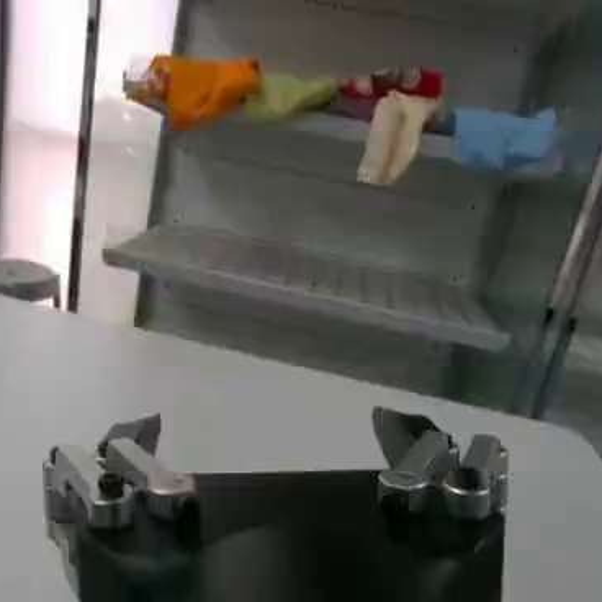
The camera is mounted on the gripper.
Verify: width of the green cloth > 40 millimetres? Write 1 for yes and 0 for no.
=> 1
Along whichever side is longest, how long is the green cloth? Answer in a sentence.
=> I'd put the green cloth at 166 millimetres.
